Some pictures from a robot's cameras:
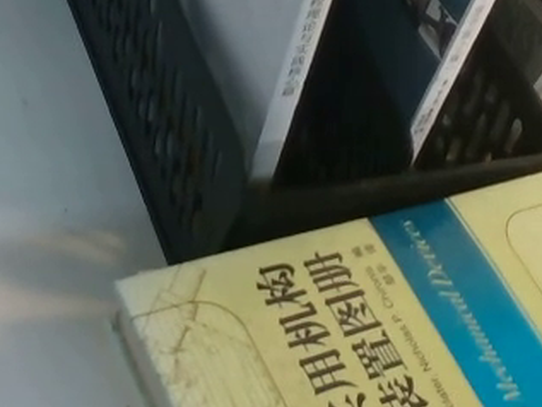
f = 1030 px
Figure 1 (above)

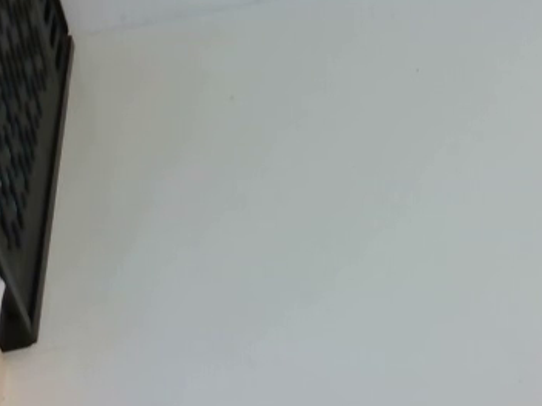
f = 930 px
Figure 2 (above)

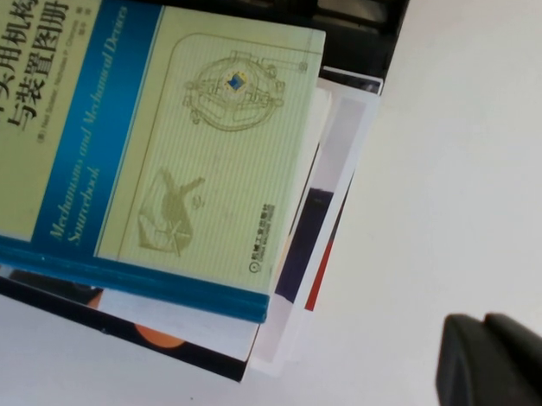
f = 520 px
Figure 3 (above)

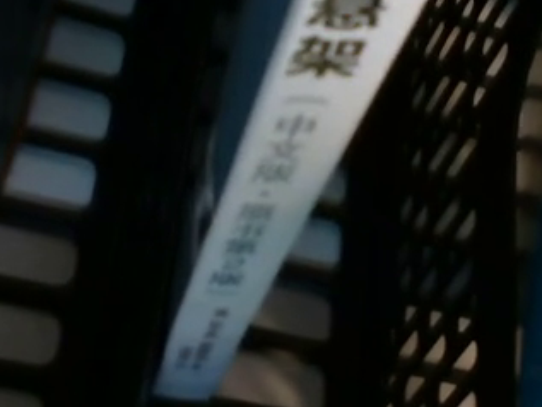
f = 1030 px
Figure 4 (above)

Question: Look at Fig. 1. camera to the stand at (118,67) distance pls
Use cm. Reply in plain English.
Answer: That's 53.1 centimeters.

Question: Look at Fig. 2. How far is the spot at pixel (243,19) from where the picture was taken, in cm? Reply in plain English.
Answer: 56.4 centimeters, roughly.

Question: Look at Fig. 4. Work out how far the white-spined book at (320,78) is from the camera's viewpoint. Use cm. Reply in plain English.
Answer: That's 11.2 centimeters.

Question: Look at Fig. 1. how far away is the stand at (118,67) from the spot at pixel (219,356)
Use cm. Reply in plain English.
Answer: Close to 21.7 centimeters.

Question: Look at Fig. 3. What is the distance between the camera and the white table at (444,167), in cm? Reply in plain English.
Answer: The camera is 42.5 centimeters from the white table at (444,167).

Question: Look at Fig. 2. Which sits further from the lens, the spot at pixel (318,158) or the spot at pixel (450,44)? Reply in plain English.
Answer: The spot at pixel (450,44) is farther.

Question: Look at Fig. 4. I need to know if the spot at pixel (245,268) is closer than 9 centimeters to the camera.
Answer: nope

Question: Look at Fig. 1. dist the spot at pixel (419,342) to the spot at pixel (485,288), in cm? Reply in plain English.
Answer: Around 4.5 centimeters.

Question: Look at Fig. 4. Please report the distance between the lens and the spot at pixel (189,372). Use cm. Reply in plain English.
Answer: 20.9 centimeters from the camera.

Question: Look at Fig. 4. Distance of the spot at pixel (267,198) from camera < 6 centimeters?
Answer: nope

